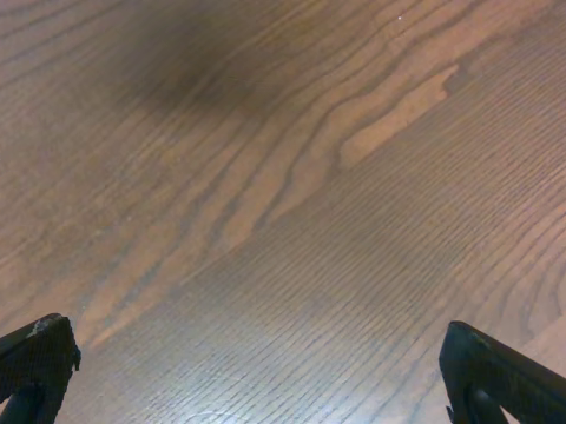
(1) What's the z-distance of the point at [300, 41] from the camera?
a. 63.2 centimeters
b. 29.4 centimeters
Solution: b. 29.4 centimeters
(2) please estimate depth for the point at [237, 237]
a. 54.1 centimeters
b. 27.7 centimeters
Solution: b. 27.7 centimeters
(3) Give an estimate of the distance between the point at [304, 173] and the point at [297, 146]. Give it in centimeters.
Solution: 2.1 centimeters
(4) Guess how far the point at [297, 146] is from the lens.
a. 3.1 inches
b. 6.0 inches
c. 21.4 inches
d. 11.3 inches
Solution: d. 11.3 inches
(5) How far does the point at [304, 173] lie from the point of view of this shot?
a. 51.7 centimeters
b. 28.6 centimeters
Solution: b. 28.6 centimeters
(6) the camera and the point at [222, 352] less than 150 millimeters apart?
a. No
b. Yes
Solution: a. No
